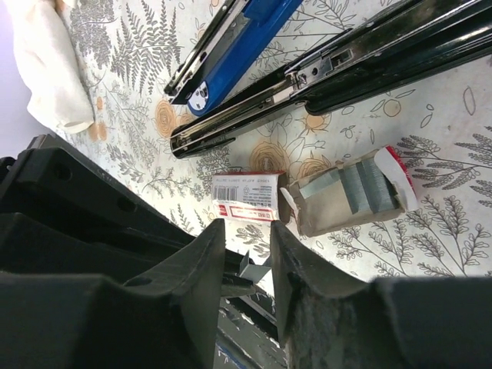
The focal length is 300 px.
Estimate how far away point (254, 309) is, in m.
0.291
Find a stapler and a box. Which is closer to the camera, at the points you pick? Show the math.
Stapler: pixel (416, 40), depth ≈ 12.9 cm
Box: pixel (243, 196), depth ≈ 23.0 cm
Comparison: 12.9 < 23.0
Closer to the camera: stapler
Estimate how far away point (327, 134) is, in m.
0.193
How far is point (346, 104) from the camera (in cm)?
17.5
